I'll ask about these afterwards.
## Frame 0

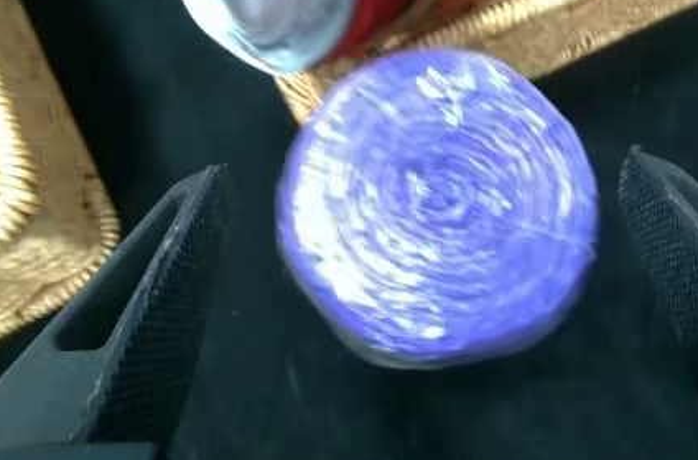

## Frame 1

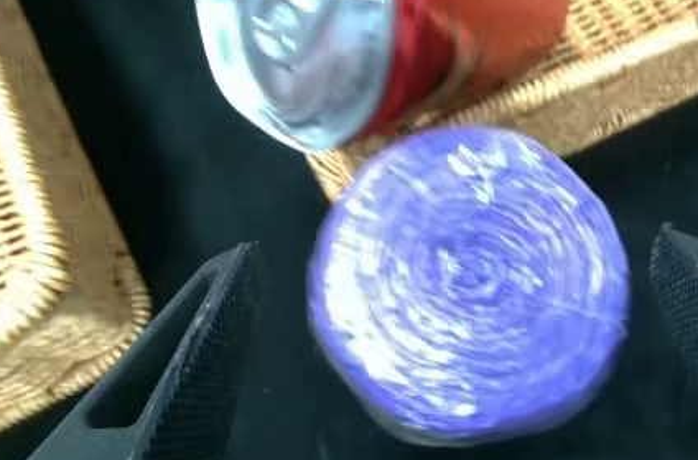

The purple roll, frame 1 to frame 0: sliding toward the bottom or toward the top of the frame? Toward the top.
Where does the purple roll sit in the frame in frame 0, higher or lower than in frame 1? Higher.
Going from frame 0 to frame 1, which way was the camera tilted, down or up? Up.
